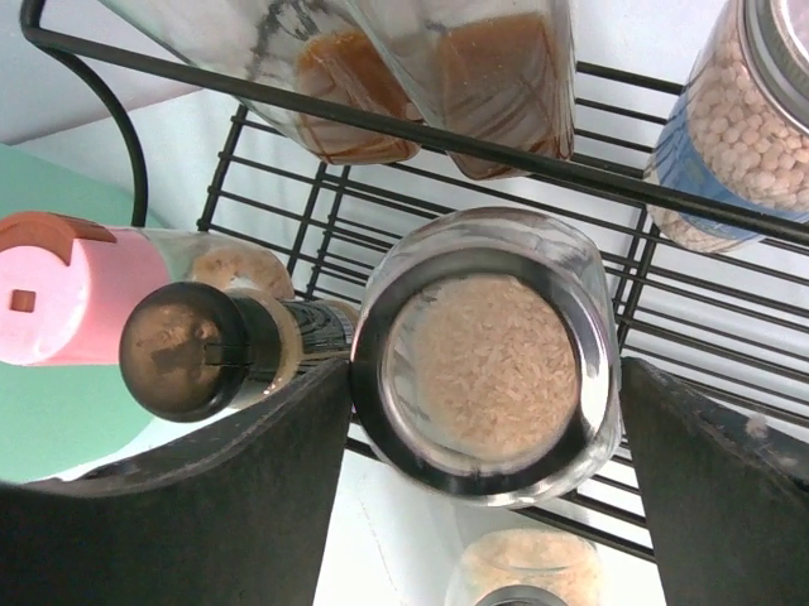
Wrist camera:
Which appears later when sweeping across the photo from left to right, the black-lidded jar at column 216, row 346 or the pink-lidded jar at column 60, row 272? -> The black-lidded jar
On which side should I place a label so it stays clear of the pink-lidded jar at column 60, row 272, right or left? -> Right
A card covers exactly one half of the image, left or right. Which half must it be if the black-lidded jar at column 216, row 346 is hidden? -> Left
